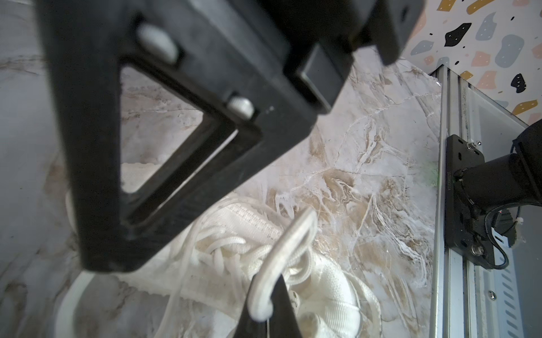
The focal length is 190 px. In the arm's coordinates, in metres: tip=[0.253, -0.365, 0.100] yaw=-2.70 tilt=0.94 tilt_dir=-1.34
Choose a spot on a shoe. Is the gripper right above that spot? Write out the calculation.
Shoe: pixel (232, 244)
Going straight down, the gripper lands at: (241, 278)
Gap right in the image ≈ -0.016 m
Gap up in the image ≈ 0.021 m
Image right, in the arm's axes = (cos(yaw), sin(yaw)) = (cos(-2.70), sin(-2.70)) = (-0.904, -0.427)
Image up, in the arm's axes = (-sin(yaw), cos(yaw)) = (0.427, -0.904)
Move = gap right × image right + gap up × image up = -0.016 × (-0.904, -0.427) + 0.021 × (0.427, -0.904) = (0.023, -0.012) m
Goal = tip + move = (0.253, -0.365) + (0.023, -0.012) = (0.276, -0.377) m
Length of the move = √(0.023² + (-0.012)²) = 0.026 m
Lined up (within 0.02 m)? 0.026 ≥ 0.02, so no
